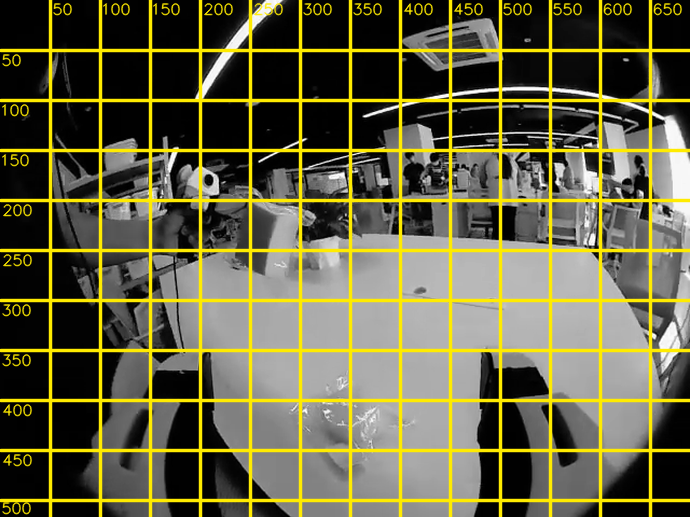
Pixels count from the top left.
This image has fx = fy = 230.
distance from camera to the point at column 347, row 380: 0.357 meters
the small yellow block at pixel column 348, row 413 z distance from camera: 0.250 meters
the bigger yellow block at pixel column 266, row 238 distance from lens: 0.251 meters
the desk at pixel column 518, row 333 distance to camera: 0.353 meters
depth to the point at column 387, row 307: 0.576 meters
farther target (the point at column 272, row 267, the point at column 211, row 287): the point at column 211, row 287
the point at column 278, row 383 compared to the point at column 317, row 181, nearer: the point at column 278, row 383
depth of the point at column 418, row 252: 0.936 meters
